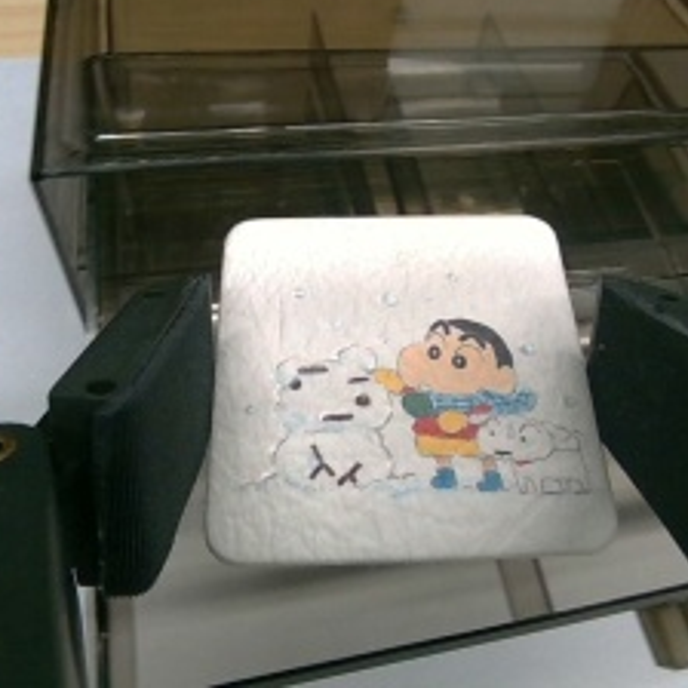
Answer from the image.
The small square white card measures 5.1 centimeters across.
